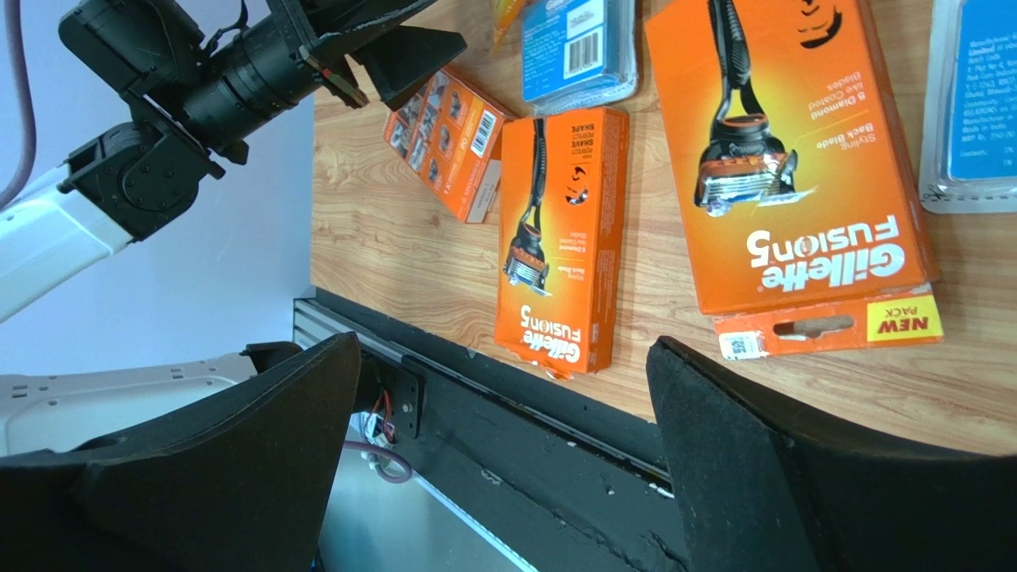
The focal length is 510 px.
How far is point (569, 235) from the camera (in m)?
0.345
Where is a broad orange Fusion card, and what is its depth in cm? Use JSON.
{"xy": [788, 167], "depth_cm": 24.2}
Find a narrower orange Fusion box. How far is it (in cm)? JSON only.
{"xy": [561, 238], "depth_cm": 35.2}
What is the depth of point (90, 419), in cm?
40.7
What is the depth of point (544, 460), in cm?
40.7
